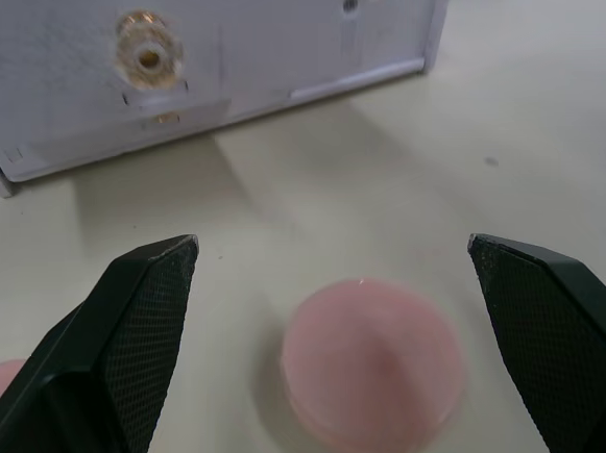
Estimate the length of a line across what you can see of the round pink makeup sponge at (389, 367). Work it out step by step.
Physical size ≈ 5.3 cm
Opposite edges: (282, 367), (462, 367)
Apparent size = 462 - 282 = 180 px
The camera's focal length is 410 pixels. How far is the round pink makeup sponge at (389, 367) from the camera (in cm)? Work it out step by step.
Distance = focal length * physical size / apparent size = 410 * 5.3 / 180 = 12.1 cm
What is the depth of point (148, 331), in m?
0.070
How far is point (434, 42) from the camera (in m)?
0.265
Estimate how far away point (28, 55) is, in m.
0.108
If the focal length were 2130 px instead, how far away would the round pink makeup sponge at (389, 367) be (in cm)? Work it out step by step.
Distance = focal length * physical size / apparent size = 2130 * 5.3 / 180 = 62.7 cm
